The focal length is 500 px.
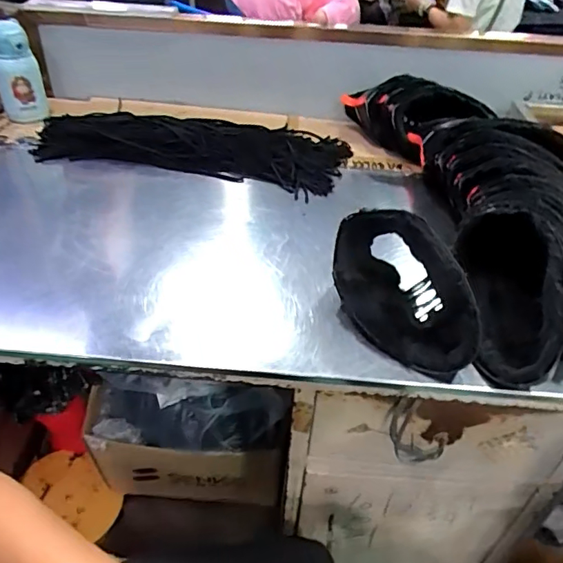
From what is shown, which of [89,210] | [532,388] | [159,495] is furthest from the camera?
[159,495]

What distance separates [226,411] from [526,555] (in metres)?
0.649

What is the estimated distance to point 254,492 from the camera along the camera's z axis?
105.1 centimetres

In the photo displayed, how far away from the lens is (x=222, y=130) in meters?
0.870

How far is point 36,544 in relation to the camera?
1.145 feet

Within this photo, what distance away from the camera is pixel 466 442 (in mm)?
611

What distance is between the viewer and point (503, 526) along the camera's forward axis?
719mm

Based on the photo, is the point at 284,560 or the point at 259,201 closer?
the point at 284,560

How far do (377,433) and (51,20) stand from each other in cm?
110.3

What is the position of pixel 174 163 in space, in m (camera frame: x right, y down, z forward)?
(-0.180, -0.198, 0.847)

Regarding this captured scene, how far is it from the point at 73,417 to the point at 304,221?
2.128 feet

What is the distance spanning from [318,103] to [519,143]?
56.0cm

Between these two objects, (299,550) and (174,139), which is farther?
(174,139)

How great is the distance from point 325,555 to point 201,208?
523 mm

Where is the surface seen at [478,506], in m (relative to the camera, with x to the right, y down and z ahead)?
(0.271, 0.309, 0.694)

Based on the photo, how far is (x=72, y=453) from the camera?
3.770 feet

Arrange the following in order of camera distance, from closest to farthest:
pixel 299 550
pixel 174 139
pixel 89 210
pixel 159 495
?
1. pixel 299 550
2. pixel 89 210
3. pixel 174 139
4. pixel 159 495

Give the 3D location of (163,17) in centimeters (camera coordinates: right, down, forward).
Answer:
(-23.1, -51.5, 98.3)

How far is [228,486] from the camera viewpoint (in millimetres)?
1030

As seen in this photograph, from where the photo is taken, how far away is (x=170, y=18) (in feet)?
3.189

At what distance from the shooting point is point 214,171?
0.827m

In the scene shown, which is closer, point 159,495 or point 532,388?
point 532,388

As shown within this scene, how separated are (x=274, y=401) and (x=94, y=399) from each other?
1.308 ft
